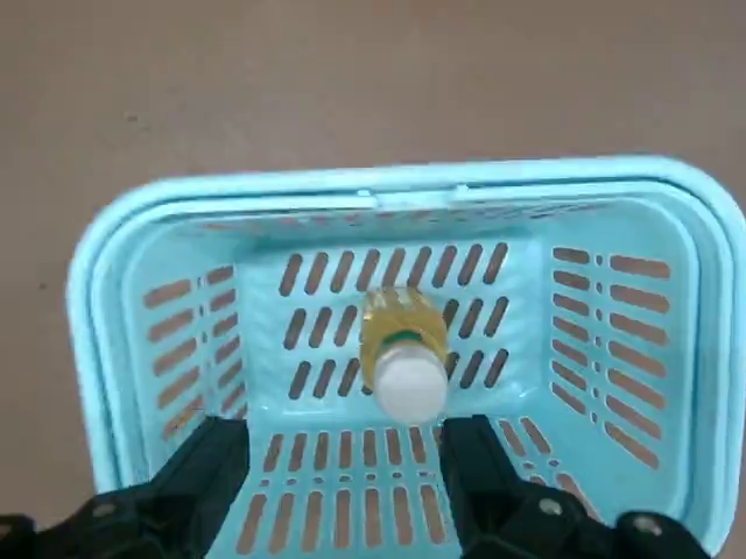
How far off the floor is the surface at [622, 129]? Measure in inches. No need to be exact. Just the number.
0
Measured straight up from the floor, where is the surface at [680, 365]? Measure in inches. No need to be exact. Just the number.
6
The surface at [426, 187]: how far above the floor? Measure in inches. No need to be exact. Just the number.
7
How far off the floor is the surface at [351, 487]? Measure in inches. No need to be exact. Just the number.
4
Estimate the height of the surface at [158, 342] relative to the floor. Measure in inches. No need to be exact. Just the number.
6
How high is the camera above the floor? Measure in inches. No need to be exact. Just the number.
15
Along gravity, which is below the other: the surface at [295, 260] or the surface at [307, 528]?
surface at [295, 260]
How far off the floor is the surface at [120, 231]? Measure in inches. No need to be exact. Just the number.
7
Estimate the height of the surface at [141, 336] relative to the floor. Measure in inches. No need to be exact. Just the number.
6
